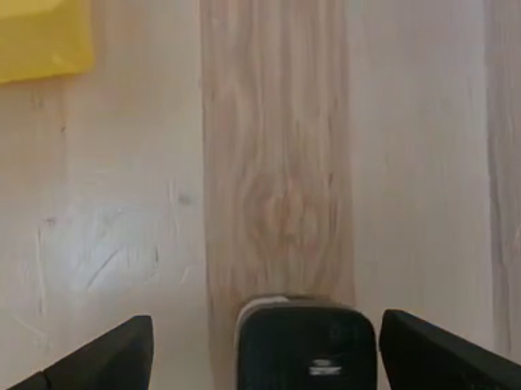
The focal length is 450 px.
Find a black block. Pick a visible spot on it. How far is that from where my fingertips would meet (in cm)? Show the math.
Where the fingertips would meet: at (272, 329), depth: about 11.0 cm
Black block: at (307, 371), depth: about 10.6 cm
Ahead = object depth - fingertip depth = 10.6 - 11.0 = -0.4 cm
Right of the fingertips: about 0.8 cm
Down from the fingertips: about 0.9 cm
Total distance = sqrt(ahead^2 + right^2 + down^2) = sqrt((-0.4)^2 + 0.8^2 + 0.9^2) = 1.3 cm
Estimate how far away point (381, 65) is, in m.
0.145
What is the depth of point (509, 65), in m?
0.145
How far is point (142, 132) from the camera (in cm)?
14.4
